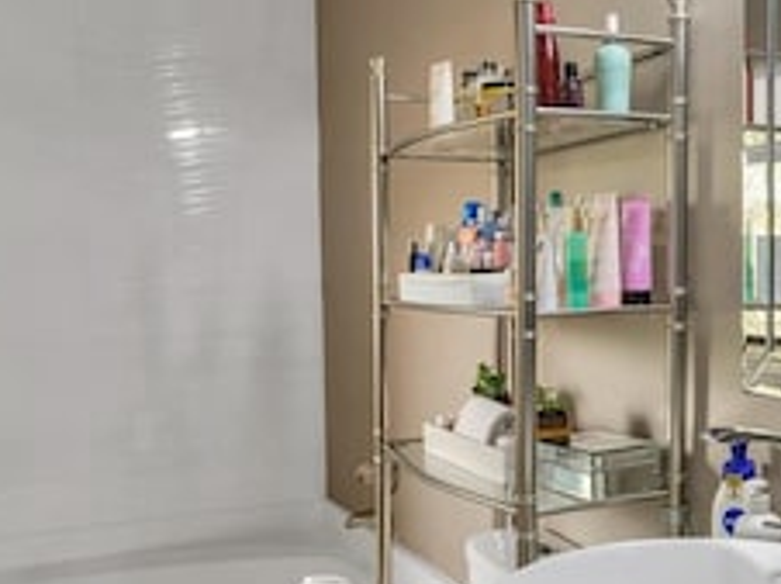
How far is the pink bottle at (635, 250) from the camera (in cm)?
172.6
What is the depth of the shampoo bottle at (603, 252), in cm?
173.6
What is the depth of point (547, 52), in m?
1.760
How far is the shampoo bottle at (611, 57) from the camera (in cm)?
171.5
